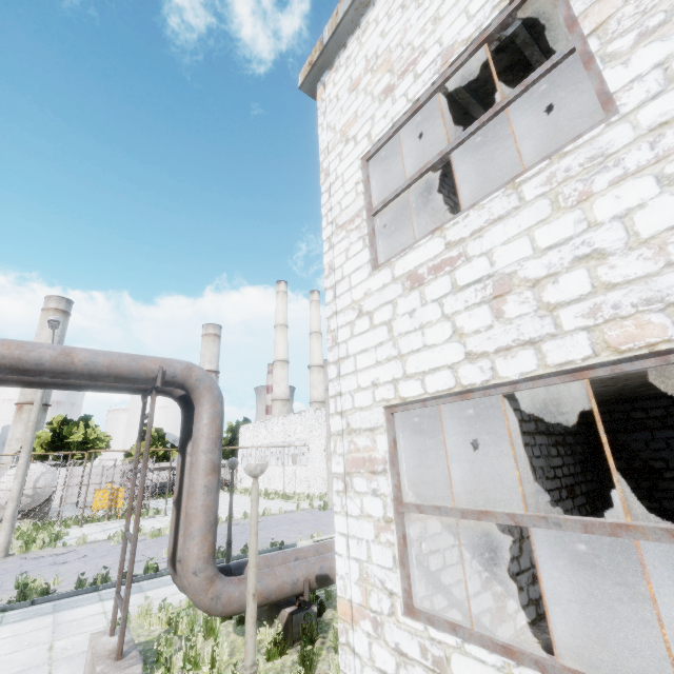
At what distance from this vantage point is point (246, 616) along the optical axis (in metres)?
3.66

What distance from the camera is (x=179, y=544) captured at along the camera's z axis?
666 centimetres

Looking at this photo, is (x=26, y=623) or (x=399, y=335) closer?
(x=399, y=335)

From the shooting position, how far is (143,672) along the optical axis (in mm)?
5848

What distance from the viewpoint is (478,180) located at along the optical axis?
1016 centimetres

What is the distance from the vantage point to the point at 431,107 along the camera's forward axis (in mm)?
4734

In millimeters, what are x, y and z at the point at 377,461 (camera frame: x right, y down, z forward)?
(490, 1507, 4070)

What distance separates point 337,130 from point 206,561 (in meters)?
8.15

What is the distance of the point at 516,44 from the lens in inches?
275

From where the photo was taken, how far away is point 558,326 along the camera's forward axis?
8.96 feet

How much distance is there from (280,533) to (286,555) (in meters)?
9.66

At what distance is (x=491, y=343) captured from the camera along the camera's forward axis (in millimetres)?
3164

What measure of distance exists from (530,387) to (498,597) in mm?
4859

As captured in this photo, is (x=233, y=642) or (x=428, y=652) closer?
(x=428, y=652)

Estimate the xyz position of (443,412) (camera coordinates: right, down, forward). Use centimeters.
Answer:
(196, 138, 616)

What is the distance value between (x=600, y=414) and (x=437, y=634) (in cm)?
964

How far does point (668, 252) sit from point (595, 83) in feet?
5.49

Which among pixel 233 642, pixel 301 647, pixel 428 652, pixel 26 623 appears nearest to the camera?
pixel 428 652

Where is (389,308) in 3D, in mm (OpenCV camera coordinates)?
(674, -374, 4355)

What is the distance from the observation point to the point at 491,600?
5.46 metres

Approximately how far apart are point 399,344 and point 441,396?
837mm

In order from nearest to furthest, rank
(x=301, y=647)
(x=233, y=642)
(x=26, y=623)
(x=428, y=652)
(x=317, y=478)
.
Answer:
1. (x=428, y=652)
2. (x=301, y=647)
3. (x=233, y=642)
4. (x=26, y=623)
5. (x=317, y=478)

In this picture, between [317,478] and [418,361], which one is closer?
[418,361]
